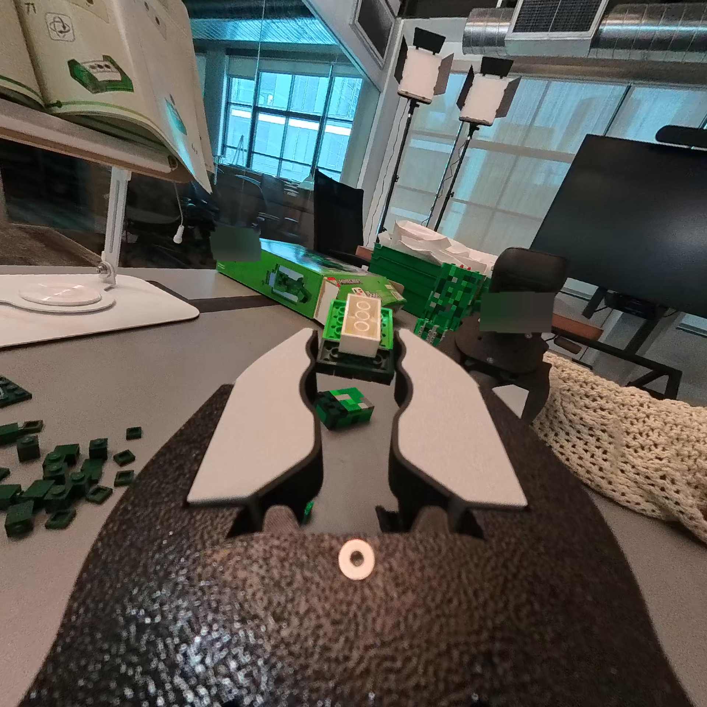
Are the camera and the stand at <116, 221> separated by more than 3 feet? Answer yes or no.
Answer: no
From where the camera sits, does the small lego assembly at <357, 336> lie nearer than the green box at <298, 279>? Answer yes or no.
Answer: yes
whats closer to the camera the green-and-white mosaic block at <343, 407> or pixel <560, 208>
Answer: green-and-white mosaic block at <343, 407>
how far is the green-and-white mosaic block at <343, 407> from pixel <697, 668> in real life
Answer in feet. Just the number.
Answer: 0.8
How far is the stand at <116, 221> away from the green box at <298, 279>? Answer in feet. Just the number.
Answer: 0.8
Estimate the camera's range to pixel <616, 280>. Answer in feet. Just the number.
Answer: 7.5
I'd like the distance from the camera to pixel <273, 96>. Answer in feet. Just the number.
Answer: 15.4
